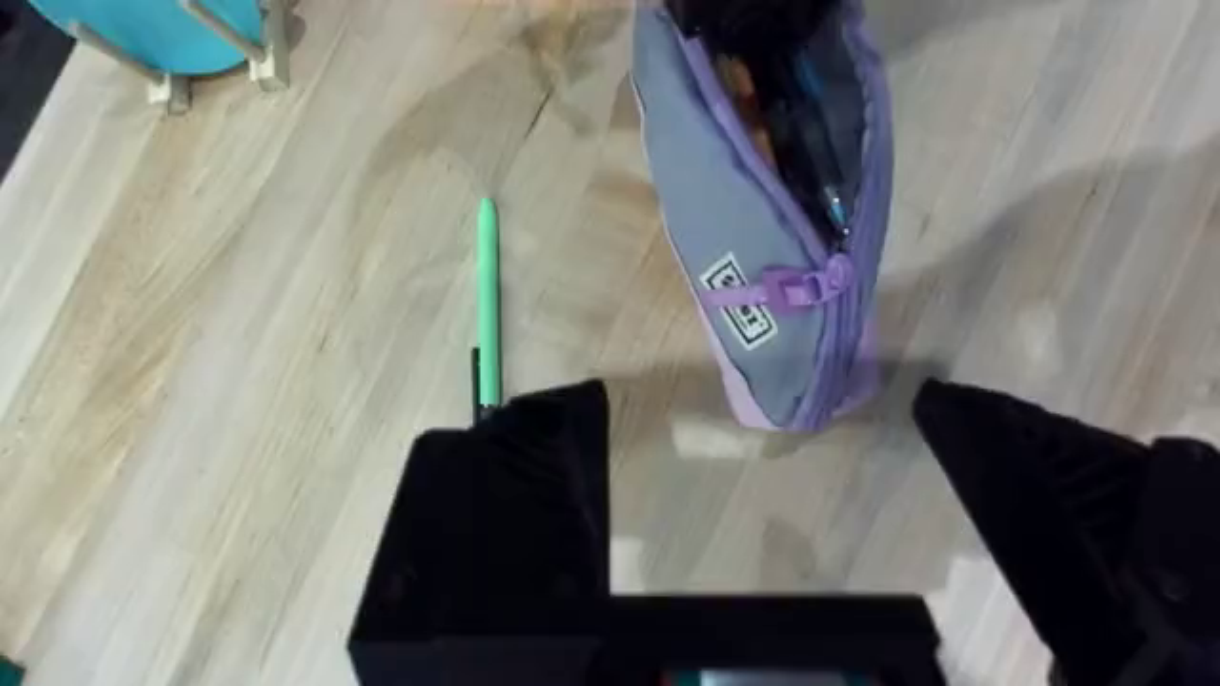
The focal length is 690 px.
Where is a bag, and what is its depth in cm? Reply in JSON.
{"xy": [772, 201], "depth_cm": 26.8}
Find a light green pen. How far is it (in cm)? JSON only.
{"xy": [488, 221], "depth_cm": 37.7}
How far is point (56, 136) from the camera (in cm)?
44.5
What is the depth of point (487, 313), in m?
0.370
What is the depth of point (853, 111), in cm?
27.4
